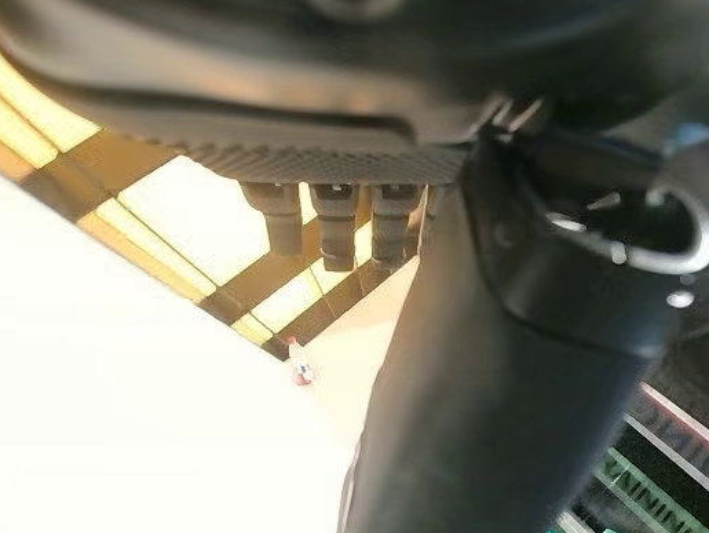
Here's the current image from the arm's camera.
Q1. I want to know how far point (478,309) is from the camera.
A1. 0.060 m or so.

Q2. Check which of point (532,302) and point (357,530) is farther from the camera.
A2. Farther: point (357,530)

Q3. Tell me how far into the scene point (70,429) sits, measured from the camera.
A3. Point (70,429) sits about 0.262 m away.

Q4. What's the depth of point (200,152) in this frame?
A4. 0.070 m, roughly.

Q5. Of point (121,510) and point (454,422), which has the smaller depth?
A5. The closer one is point (454,422).

